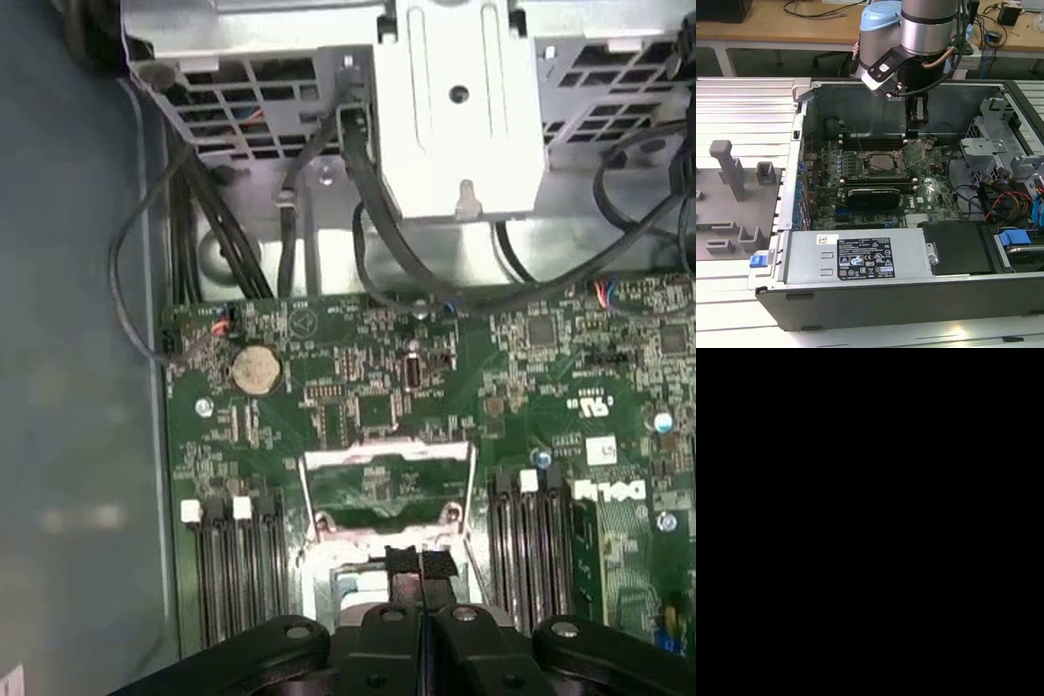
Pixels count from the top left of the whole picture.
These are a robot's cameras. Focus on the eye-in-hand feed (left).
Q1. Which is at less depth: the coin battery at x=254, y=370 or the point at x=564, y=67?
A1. The point at x=564, y=67 sits closer.

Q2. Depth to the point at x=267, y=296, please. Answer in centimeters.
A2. 26.4 cm.

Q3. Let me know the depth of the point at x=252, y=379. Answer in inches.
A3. It's 9.7 in away.

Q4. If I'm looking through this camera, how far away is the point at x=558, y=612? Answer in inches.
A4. 9.3 in.

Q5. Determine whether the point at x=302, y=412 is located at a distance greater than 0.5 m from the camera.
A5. no

